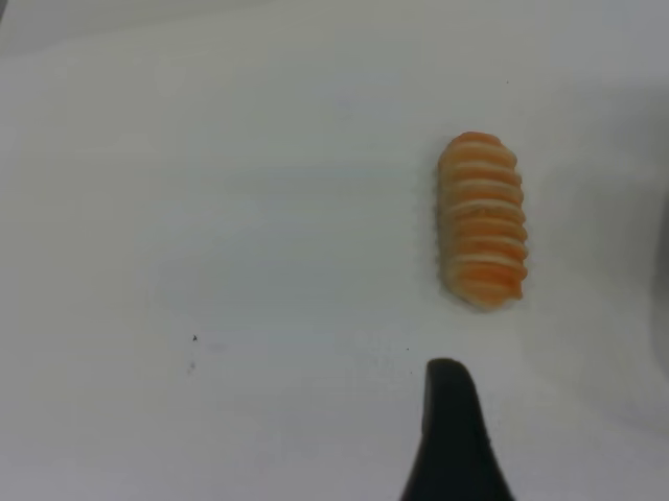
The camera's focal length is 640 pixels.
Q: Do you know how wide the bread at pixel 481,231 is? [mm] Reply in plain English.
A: For the bread at pixel 481,231, the width is 65 millimetres.
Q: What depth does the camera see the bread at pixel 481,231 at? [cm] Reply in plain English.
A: In camera coordinates, the bread at pixel 481,231 has a depth of 46.6 centimetres.
